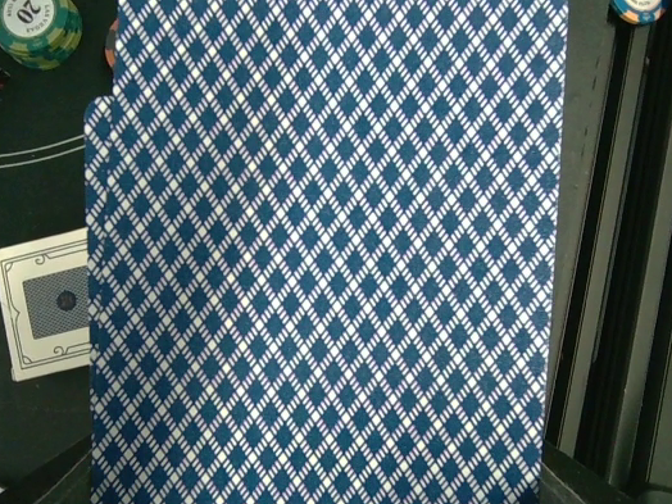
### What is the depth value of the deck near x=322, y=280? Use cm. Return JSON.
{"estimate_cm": 6.8}

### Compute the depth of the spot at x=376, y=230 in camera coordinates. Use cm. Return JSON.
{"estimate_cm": 6.8}

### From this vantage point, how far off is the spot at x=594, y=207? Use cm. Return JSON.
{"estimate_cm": 27.5}

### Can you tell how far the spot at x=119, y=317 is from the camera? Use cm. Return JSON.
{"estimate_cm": 6.7}

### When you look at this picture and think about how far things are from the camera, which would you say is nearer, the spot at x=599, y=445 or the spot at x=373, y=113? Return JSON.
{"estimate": "spot at x=373, y=113"}

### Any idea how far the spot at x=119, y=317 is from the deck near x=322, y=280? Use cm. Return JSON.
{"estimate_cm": 2.8}

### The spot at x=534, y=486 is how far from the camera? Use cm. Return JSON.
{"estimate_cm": 7.0}

